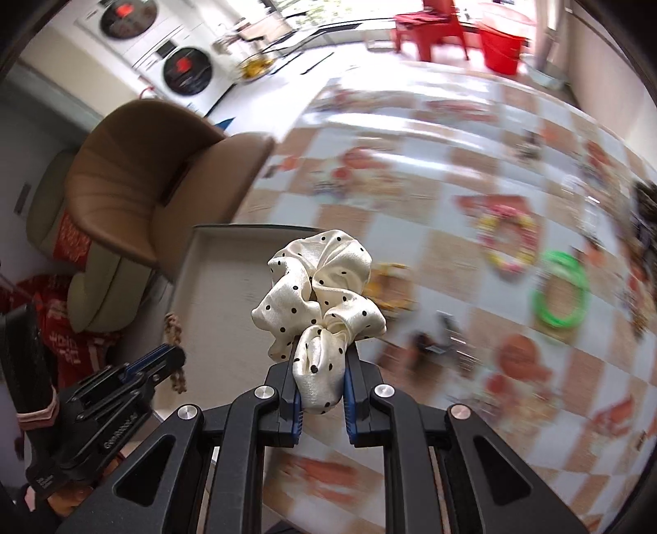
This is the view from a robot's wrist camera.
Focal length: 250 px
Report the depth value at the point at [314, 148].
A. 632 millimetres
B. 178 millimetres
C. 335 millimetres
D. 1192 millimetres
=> C
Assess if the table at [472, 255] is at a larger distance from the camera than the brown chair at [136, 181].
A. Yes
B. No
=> B
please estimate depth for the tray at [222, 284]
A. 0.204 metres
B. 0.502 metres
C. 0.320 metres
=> C
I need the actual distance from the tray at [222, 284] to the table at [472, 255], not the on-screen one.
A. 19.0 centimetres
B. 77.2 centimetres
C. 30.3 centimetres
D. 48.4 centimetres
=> C
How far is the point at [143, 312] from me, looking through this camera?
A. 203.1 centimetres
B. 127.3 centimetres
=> B
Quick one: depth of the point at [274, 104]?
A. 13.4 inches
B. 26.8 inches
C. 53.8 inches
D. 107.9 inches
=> C
